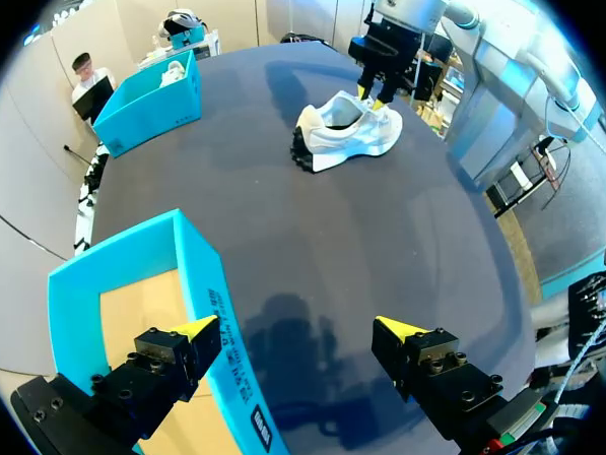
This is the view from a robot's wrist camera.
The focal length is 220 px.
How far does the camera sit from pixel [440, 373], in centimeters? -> Around 4.9 centimeters.
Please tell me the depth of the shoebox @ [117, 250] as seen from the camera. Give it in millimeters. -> Around 196 millimeters.
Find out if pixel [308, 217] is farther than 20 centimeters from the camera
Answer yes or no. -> Yes.
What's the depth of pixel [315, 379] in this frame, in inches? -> Around 9.9 inches.
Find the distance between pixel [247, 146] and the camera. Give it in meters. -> Around 0.438 meters.
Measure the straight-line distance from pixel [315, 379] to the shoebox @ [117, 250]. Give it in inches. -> Around 12.7 inches.
